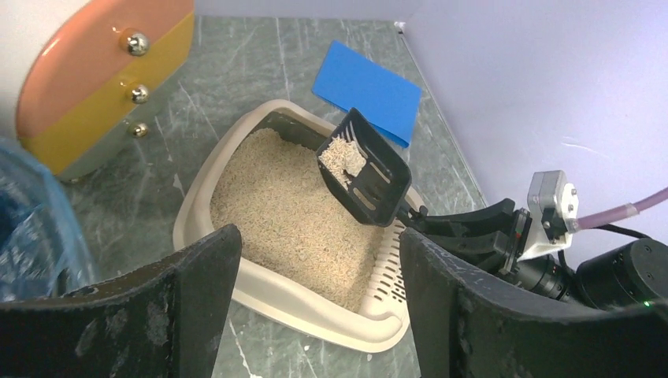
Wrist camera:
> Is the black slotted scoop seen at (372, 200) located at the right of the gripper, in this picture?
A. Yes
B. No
A
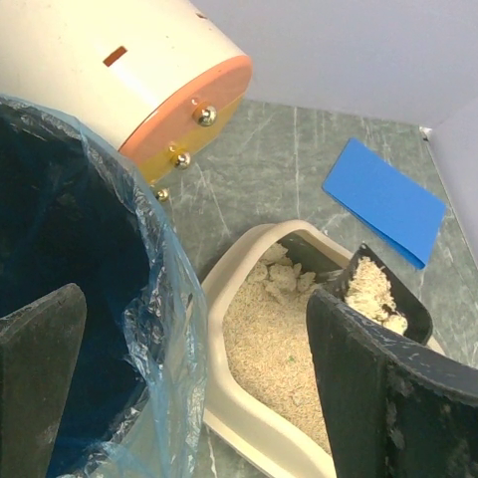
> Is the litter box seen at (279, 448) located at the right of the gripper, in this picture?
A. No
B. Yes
B
